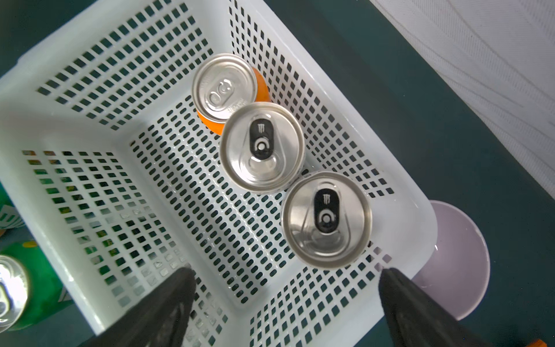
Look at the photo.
How should the TCP move, along its own three axes, to reach the orange can at 228,83, in millimeters? Leave out the unit. Count right and up and forward as positive.
[-46, 75, 110]
Where's the silver can at 326,212 relative to the claw, left or right?
right
After a 20 mm push forward along its pointing axis, is the end effector still shy of the silver can at 326,212?
yes
